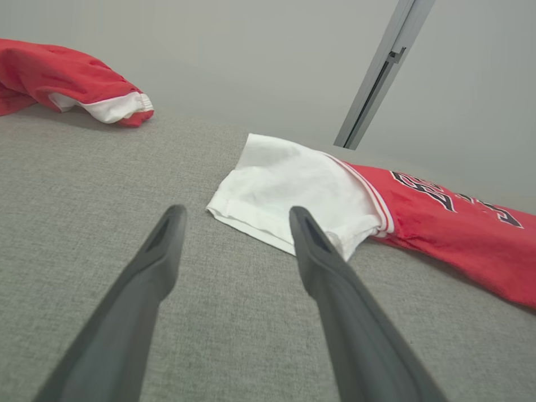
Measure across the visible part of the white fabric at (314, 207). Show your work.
Real span ≈ 12.6 cm
Edges: (234, 169), (372, 234)
Span in the image = √((372 − 234)² + (234 − 169)²) = 153 px
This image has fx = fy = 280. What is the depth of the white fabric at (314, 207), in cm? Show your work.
Distance from the camera = focal length × real span ÷ span in the image = 280 × 12.6 ÷ 153 = 23.1 cm
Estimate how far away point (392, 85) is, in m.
0.647
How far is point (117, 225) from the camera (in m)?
0.199
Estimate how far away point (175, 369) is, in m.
0.139
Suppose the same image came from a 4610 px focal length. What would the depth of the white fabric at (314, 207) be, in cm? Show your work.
Distance from the camera = focal length × real span ÷ span in the image = 4610 × 12.6 ÷ 153 = 379.6 cm
